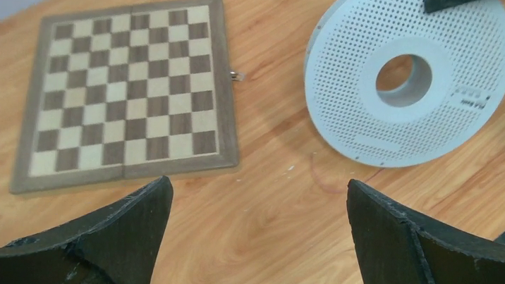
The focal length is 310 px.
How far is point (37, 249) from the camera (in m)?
0.065
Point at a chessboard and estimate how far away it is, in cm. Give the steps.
Position in the image: (129, 118)
Edge pixels: (26, 105), (231, 80)
Apparent size = sqrt((231 - 26)^2 + (105 - 80)^2) = 207 px
Real size ≈ 28.6 cm
Depth = focal length * real size / apparent size = 310 * 28.6 / 207 = 42.8 cm
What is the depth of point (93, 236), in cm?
8.0
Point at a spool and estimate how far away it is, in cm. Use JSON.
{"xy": [395, 127], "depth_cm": 33.6}
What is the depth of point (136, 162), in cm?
38.1
